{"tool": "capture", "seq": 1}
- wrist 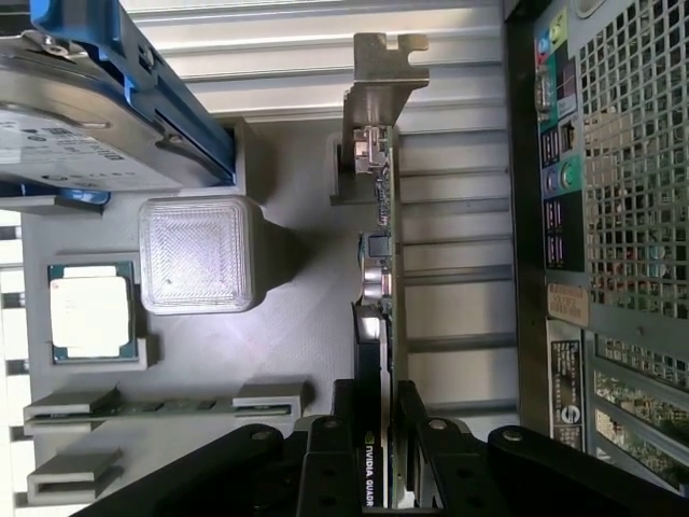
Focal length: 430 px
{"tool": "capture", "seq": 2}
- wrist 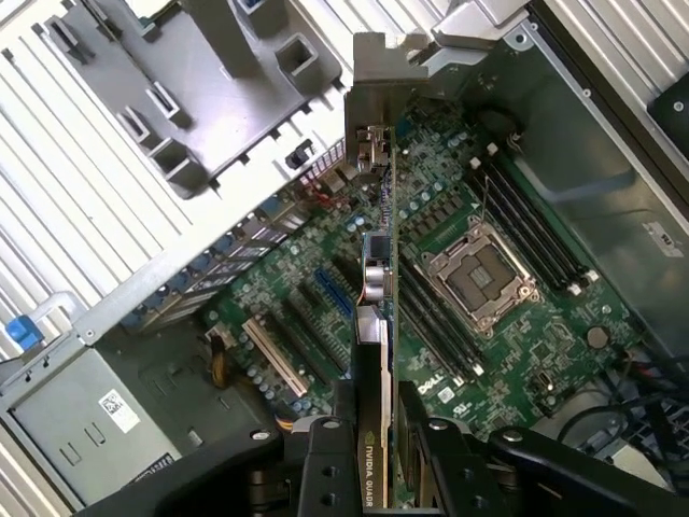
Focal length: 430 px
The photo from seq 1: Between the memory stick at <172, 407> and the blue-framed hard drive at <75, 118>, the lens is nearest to the blue-framed hard drive.
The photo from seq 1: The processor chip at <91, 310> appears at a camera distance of 22.7 centimetres.
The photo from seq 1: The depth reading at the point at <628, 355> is 18.9 centimetres.
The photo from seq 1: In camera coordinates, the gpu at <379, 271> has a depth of 15.5 centimetres.
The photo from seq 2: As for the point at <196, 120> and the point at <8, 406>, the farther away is the point at <196, 120>.
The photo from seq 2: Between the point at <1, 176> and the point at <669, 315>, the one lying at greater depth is the point at <1, 176>.
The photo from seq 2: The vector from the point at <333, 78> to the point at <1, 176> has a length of 35.0 centimetres.
